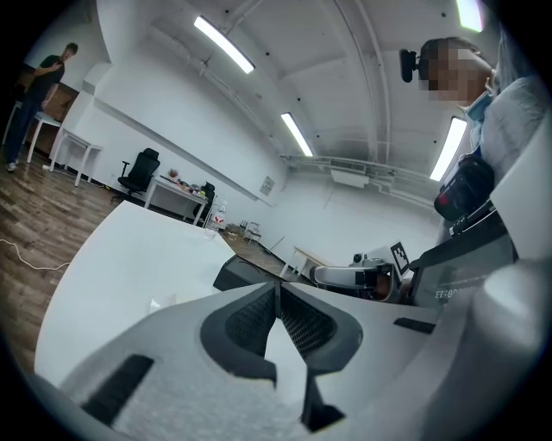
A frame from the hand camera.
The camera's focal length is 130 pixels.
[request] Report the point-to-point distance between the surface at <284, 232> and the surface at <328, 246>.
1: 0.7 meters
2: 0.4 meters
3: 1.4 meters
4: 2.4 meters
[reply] 3: 1.4 meters
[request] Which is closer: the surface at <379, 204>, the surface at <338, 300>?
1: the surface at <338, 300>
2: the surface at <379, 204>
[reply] 1: the surface at <338, 300>
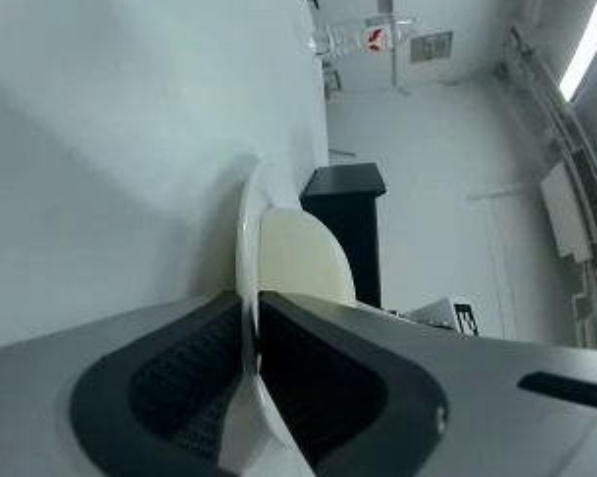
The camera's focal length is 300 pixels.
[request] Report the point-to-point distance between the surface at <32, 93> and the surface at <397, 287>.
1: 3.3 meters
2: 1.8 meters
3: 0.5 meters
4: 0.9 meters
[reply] 1: 3.3 meters
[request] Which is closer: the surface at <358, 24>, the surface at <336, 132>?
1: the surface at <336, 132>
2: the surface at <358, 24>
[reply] 2: the surface at <358, 24>
